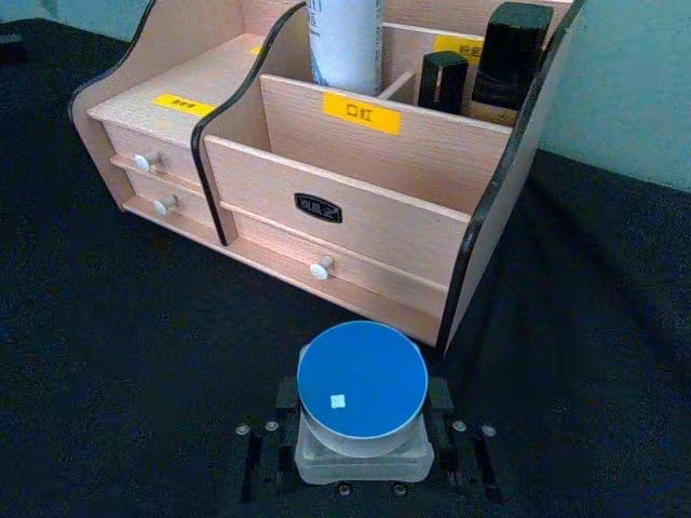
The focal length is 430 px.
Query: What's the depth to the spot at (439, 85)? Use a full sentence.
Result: From the lens, the spot at (439, 85) is about 234 mm away.
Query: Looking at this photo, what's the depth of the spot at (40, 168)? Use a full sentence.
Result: In this image, the depth of the spot at (40, 168) is roughly 392 mm.
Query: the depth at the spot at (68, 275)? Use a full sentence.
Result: In this image, the depth of the spot at (68, 275) is roughly 296 mm.
